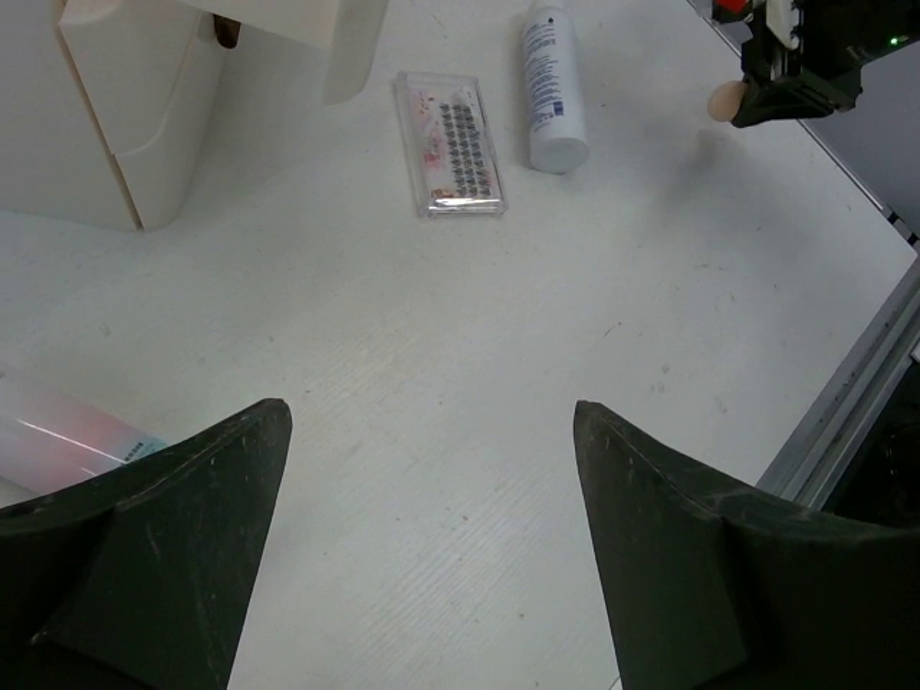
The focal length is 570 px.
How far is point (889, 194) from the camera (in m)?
0.593
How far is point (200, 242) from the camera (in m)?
0.345
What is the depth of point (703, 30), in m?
0.556
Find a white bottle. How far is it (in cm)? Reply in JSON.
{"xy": [551, 63], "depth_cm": 42.3}
